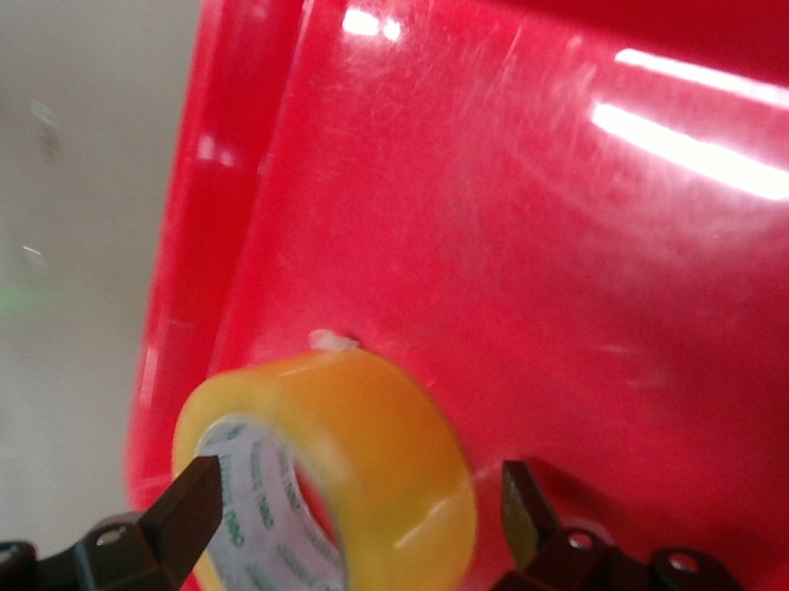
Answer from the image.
- Euclidean distance to the tape @ (343, 419) from fingertips: 2.9 centimeters.
